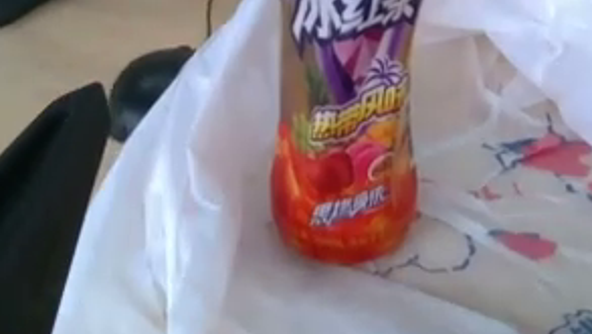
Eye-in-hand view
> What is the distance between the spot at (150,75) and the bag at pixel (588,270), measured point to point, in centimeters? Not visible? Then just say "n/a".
Approximately 24.6 centimeters.
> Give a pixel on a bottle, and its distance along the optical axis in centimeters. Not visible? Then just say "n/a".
(354,29), 21.8 centimeters
